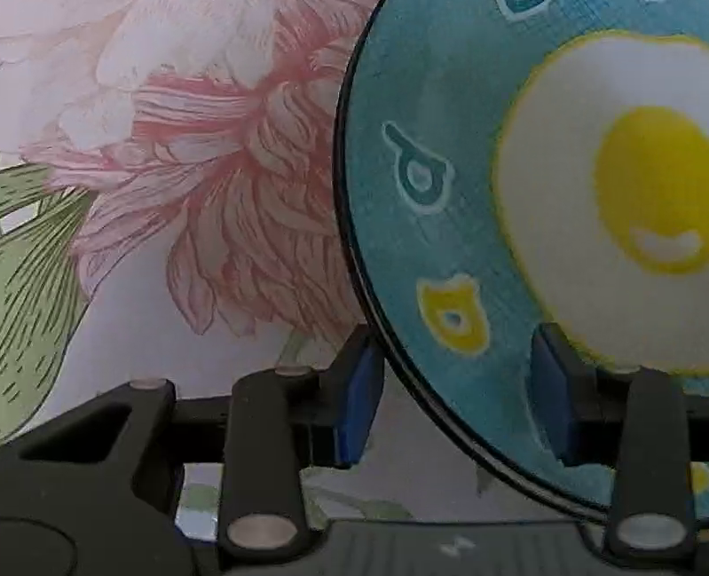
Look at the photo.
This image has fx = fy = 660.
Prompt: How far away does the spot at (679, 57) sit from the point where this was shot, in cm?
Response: Estimated at 19.4 centimetres.

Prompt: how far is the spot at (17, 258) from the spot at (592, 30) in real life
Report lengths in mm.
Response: They're about 199 millimetres apart.

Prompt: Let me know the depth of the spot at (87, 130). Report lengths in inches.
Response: The camera is 7.8 inches from the spot at (87, 130).

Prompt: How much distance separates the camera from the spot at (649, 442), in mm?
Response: Close to 77 millimetres.

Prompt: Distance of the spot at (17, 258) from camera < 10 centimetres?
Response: nope

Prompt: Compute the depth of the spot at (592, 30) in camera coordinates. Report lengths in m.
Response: The spot at (592, 30) sits about 0.193 metres away.

